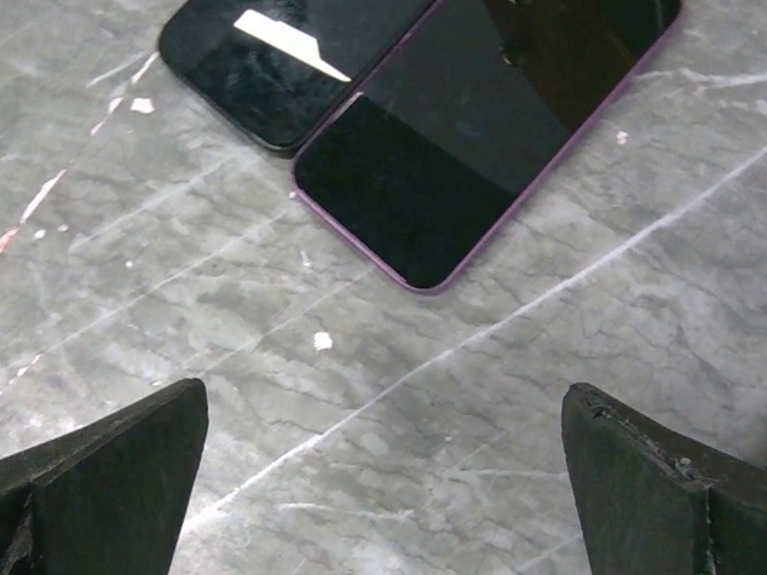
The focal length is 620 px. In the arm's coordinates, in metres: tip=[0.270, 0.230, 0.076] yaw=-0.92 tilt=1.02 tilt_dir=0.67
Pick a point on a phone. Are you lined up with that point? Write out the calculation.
Phone: at (419, 167)
Going straight down, the gripper lands at: (399, 401)
Gap right in the image: about 0.008 m
Gap up in the image: about 0.081 m
Image right, in the arm's axes = (cos(yaw), sin(yaw)) = (cos(-0.92), sin(-0.92)) = (0.606, -0.796)
Image up, in the arm's axes = (-sin(yaw), cos(yaw)) = (0.796, 0.606)
Move = gap right * image right + gap up * image up = 0.008 * (0.606, -0.796) + 0.081 * (0.796, 0.606) = (0.069, 0.043) m
Goal = tip + move = (0.270, 0.230) + (0.069, 0.043) = (0.339, 0.273) m
Length of the move = sqrt(0.069^2 + 0.043^2) = 0.081 m
Lined up (within 0.02 m)? 0.081 >= 0.02, so no
